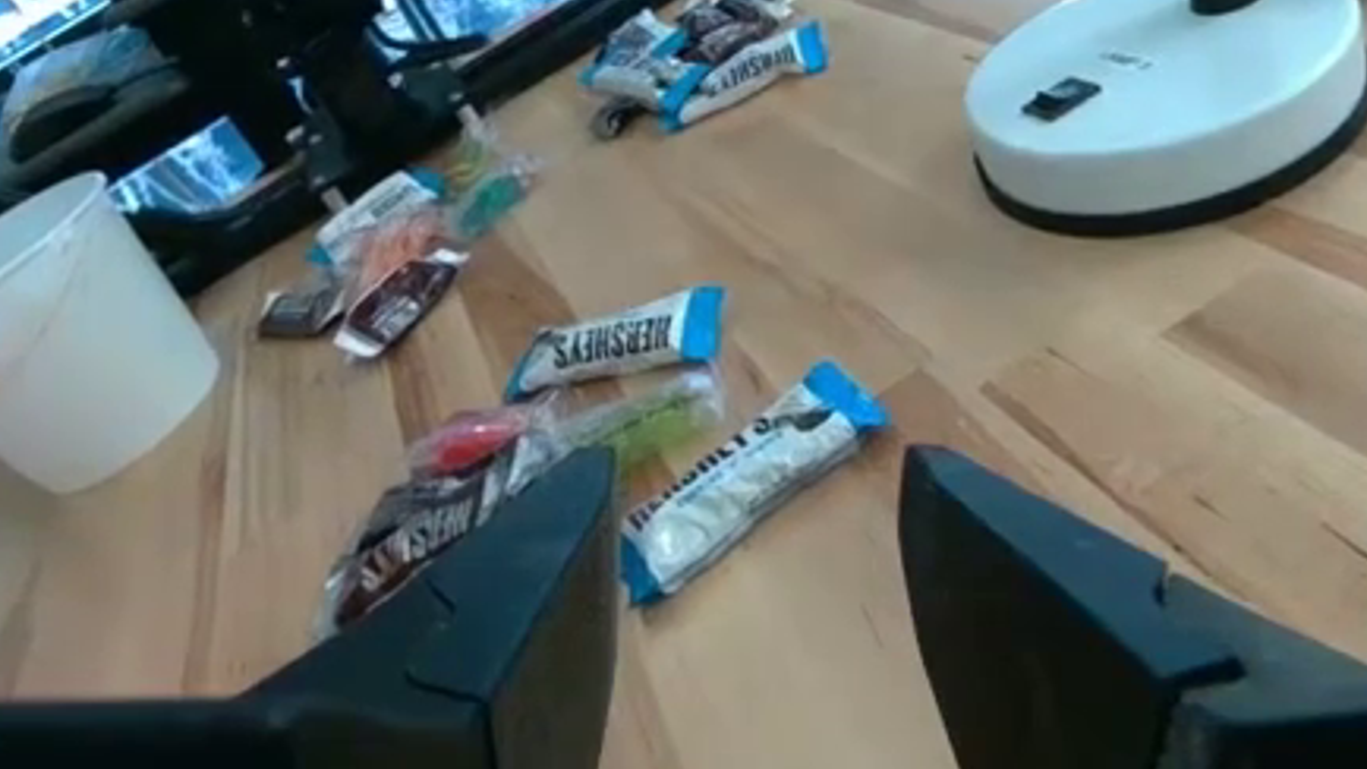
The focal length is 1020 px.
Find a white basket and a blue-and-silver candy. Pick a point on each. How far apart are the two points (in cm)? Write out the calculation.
White basket: at (26, 345), depth ≈ 48.7 cm
Blue-and-silver candy: at (735, 471), depth ≈ 29.8 cm
Difference in the image plane ≈ 33.1 cm
Depth difference = 48.7 - 29.8 = 18.9 cm
Distance = sqrt(difference in the image plane^2 + depth difference^2) = sqrt(33.1^2 + 18.9^2) = 38.1 cm
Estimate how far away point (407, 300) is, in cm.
50.6
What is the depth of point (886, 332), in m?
0.340
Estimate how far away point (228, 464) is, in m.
0.479
